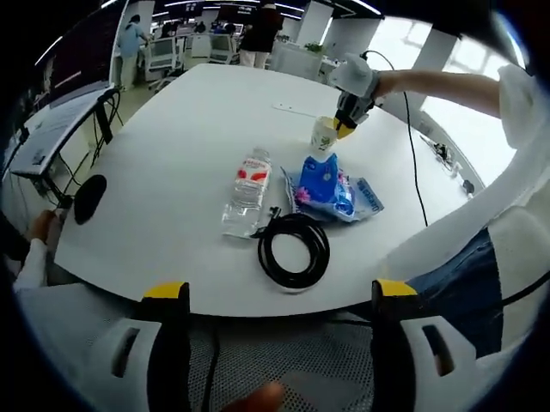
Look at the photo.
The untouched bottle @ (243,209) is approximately 4.5 cm in width.
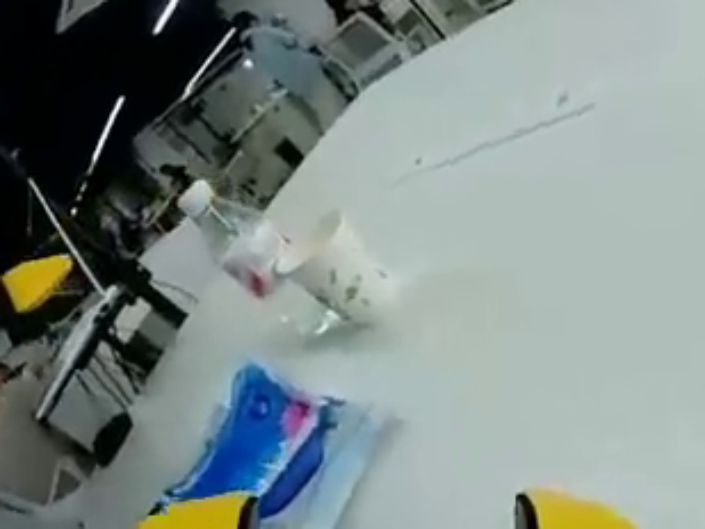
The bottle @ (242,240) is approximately 5.3 cm in width.
